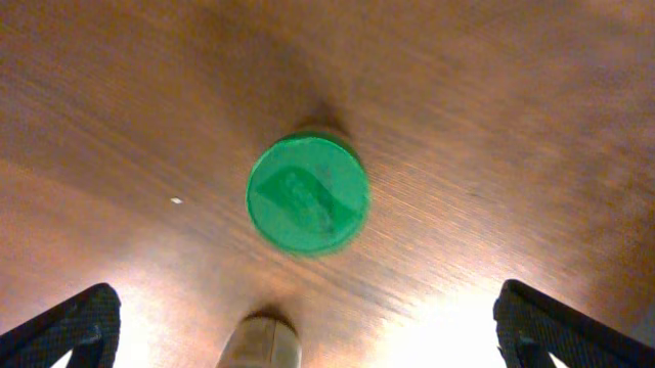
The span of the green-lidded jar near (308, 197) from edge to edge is 66 millimetres.
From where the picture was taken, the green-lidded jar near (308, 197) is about 179 millimetres away.
